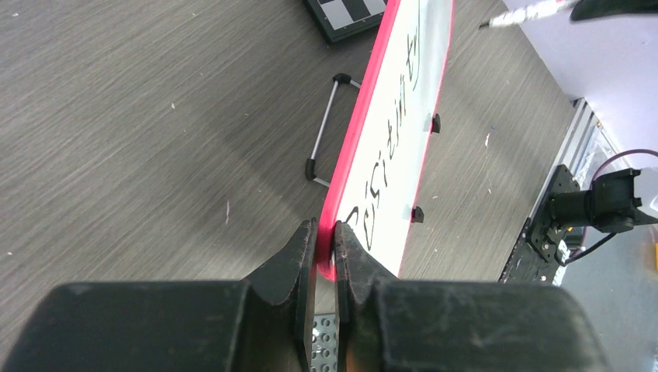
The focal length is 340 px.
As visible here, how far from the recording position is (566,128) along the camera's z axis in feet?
2.288

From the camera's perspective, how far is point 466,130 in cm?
54.8

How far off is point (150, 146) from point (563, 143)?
0.749m

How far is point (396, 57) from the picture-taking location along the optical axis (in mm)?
191

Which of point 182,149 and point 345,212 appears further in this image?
point 182,149

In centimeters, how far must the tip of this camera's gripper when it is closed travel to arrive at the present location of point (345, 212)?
1.2

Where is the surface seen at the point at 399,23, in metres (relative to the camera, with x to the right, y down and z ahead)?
(0.040, -0.092, 0.186)

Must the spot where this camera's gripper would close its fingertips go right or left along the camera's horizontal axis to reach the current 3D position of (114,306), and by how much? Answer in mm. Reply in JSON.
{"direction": "left", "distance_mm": 19}

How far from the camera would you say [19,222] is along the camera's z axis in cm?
27.5

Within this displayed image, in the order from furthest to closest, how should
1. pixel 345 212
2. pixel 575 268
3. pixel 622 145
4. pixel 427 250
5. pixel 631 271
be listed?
pixel 622 145
pixel 631 271
pixel 575 268
pixel 427 250
pixel 345 212

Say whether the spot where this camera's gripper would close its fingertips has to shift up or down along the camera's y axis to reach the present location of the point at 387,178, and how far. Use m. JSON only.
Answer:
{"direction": "up", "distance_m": 0.024}

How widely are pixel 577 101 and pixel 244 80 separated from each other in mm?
756

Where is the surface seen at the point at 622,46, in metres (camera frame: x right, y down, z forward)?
(0.566, -0.272, 0.639)

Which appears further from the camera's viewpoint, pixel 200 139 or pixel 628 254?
pixel 628 254

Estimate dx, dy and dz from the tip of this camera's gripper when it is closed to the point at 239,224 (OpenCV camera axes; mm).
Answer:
(-93, 21, 208)

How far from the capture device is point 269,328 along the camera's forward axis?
0.157 ft

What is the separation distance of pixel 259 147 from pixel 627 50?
0.736m

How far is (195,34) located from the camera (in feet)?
1.206

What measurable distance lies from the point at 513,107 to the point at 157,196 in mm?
610

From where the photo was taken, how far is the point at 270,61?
40.4 centimetres

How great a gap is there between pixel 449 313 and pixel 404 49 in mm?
208

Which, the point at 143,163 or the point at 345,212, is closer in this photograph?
the point at 345,212

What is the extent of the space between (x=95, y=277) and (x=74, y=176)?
0.301 ft

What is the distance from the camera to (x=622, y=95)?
0.704m

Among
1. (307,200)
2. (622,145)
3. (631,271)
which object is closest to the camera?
(307,200)

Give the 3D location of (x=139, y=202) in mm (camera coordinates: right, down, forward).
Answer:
(-180, 14, 317)

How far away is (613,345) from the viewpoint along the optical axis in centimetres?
64.5
